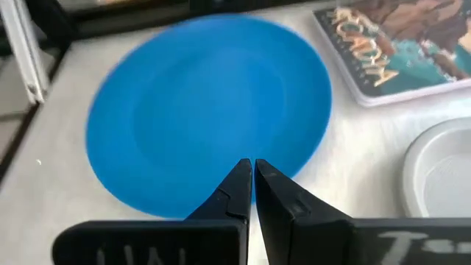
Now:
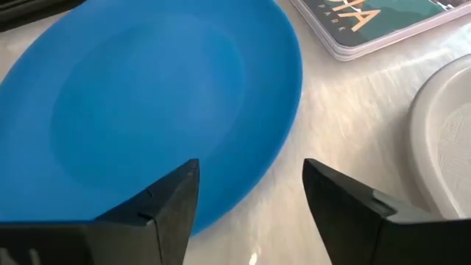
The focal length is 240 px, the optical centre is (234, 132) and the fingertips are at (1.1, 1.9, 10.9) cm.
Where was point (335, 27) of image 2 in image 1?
[362, 80]
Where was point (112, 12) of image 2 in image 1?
[189, 37]
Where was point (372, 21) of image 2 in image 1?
[390, 80]
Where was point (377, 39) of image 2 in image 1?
[393, 94]
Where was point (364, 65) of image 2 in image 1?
[380, 113]
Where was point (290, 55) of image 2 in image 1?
[323, 95]
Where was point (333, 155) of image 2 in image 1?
[345, 175]
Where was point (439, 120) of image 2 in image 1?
[428, 164]
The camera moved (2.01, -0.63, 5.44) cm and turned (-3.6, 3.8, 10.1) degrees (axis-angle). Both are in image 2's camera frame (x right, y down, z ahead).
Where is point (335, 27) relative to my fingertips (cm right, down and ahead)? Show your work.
In image 1: (362, 80)
Lens distortion: small
With the camera's turn undone = (362, 80) rotated by (3.6, -3.8, -10.1) degrees = (332, 46)
Parallax in y = 46 − 27 = 19 px
Pixels from centre = 46 − 132 = -86 px
Depth = (focal length × move down − pixels from centre × move ahead) ÷ parallax = (240 × (-0.63) − (-86) × 5.44) ÷ 19 = (-151.2 − (-467.84)) ÷ 19 = 316.64 ÷ 19 = 16.7 cm
Right of the camera = (x − centre x) × depth ÷ focal length = (335 − 234) × 16.7 ÷ 240 = 7.0 cm
Down from the camera = (y − centre y) × depth ÷ focal length = (27 − 132) × 16.7 ÷ 240 = -7.3 cm
From the fingertips = (right, down, depth) − fingertips = (7.0, -7.3, 16.7) − (1.1, 1.9, 10.9) = (5.9, -9.2, 5.8) cm
Between the fingers? no
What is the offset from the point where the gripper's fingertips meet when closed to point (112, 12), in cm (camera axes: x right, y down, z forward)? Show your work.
In image 1: (189, 37)
Lens distortion: small
With the camera's turn undone = (189, 37) rotated by (3.6, -3.8, -10.1) degrees = (153, 29)
Parallax in x = 153 − 112 = 41 px
Pixels from centre = 153 − 234 = -81 px
Depth = (focal length × move right − pixels from centre × move ahead) ÷ parallax = (240 × 2.01 − (-81) × 5.44) ÷ 41 = (482.4 − (-440.64)) ÷ 41 = 923.04 ÷ 41 = 22.5 cm
Right of the camera ≈ -11.6 cm
Down from the camera ≈ -11.4 cm
From the fingertips = (right, down, depth) − fingertips = (-11.6, -11.4, 22.5) − (1.1, 1.9, 10.9) = (-12.7, -13.3, 11.6) cm
Between the fingers? no
